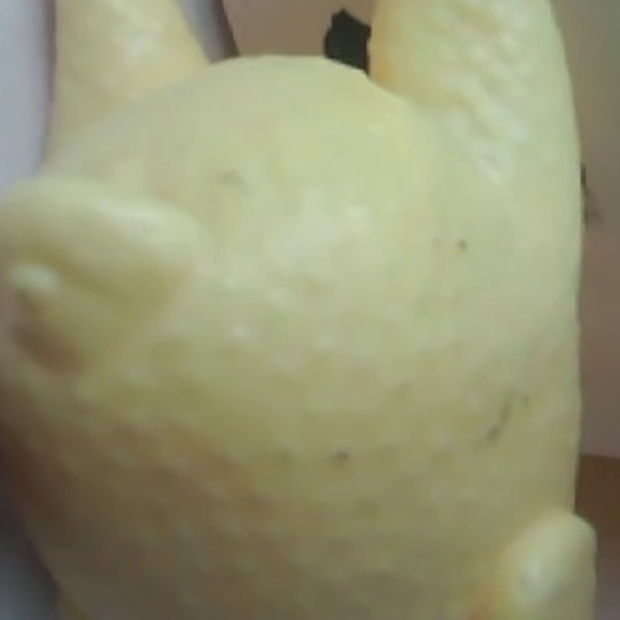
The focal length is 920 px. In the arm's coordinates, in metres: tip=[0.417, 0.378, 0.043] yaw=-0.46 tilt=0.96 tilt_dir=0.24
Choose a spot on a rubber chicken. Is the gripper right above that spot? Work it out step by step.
Rubber chicken: pixel (279, 393)
Going straight down, the gripper lands at: (344, 426)
Error right in the image ≈ -0.022 m
Error up in the image ≈ 0.005 m
Image right, in the arm's axes = (cos(yaw), sin(yaw)) = (cos(-0.46), sin(-0.46)) = (0.896, -0.444)
Image up, in the arm's axes = (-sin(yaw), cos(yaw)) = (0.444, 0.896)
Move = error right × image right + error up × image up = -0.022 × (0.896, -0.444) + 0.005 × (0.444, 0.896) = (-0.017, 0.014) m
New position = tip + move = (0.417, 0.378) + (-0.017, 0.014) = (0.400, 0.392) m
Length of the move = √((-0.017)² + 0.014²) = 0.022 m
Lined up (within 0.02 m)? 0.022 ≥ 0.02, so no
